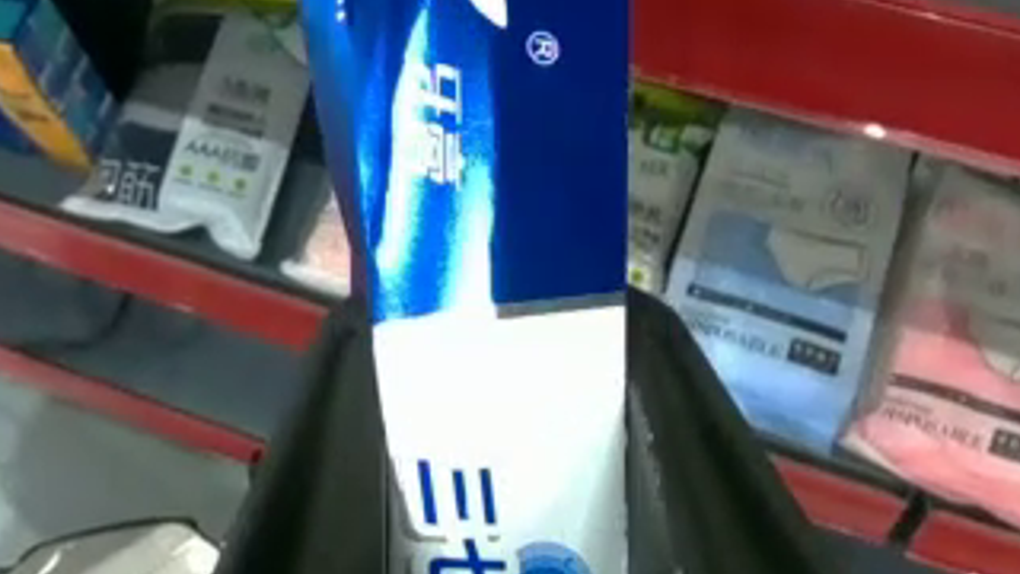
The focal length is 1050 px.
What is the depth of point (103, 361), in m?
1.165
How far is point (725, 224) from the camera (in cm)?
63.9
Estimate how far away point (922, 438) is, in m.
0.602
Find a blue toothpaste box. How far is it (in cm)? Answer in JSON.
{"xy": [788, 234], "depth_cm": 63.1}
